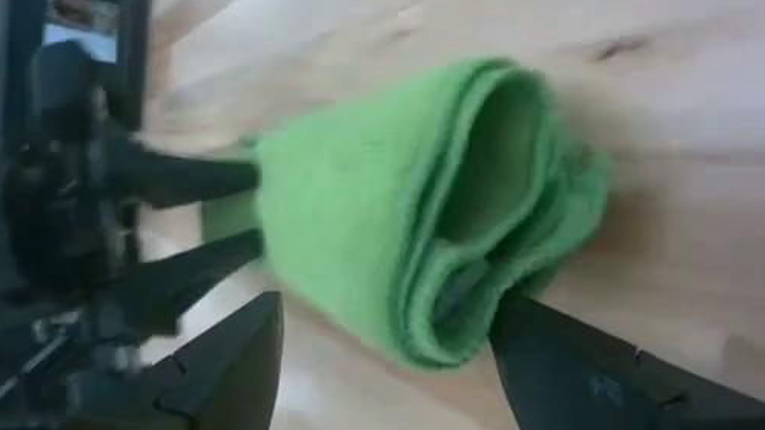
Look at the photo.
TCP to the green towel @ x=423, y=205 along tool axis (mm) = 8
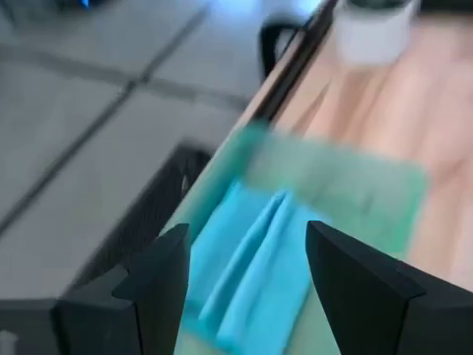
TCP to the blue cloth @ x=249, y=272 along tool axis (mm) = 126
